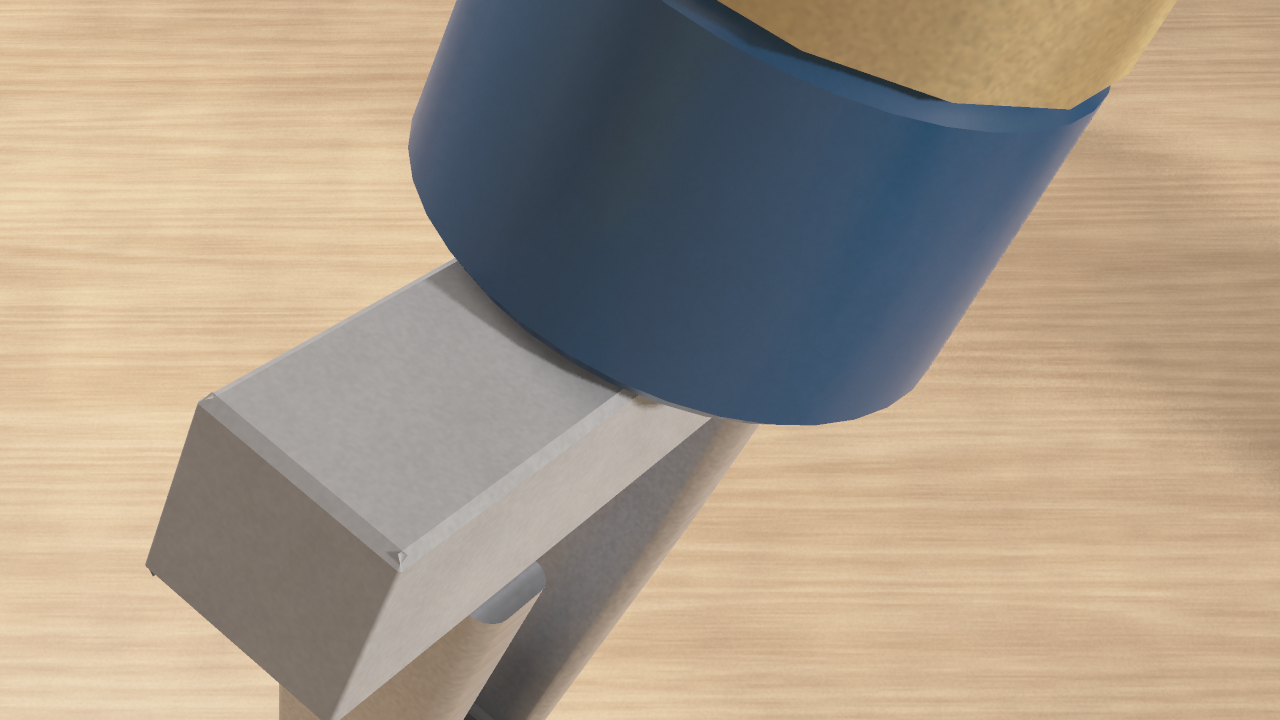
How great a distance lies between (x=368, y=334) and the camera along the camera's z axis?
0.614ft

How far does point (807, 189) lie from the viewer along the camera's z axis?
176 mm

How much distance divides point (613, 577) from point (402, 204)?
308 mm

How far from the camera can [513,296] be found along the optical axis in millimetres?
192

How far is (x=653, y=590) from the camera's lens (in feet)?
1.502

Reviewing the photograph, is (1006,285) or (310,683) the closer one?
(310,683)

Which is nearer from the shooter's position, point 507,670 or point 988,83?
point 988,83

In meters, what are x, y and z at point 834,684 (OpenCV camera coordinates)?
(0.046, 0.076, 0.437)

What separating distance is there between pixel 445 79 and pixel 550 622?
0.363 feet

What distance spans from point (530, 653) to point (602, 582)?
0.018 m

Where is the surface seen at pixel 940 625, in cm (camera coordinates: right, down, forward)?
(7.3, 6.4, 44.8)

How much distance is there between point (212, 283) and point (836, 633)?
216 mm

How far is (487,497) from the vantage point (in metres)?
0.177

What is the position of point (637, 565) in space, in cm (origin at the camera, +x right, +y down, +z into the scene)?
(0.0, 3.1, 27.6)

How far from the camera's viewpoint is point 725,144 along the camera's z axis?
0.174 metres

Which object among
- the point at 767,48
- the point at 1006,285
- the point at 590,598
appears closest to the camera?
the point at 767,48

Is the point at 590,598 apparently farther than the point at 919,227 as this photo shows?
Yes

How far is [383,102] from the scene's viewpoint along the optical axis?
1.983ft

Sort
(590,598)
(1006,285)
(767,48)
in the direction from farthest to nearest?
(1006,285) → (590,598) → (767,48)

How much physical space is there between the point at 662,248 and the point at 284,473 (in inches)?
1.67

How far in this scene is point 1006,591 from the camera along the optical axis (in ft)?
1.494

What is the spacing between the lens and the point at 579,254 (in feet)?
0.610

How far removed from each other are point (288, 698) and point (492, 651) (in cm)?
4.1
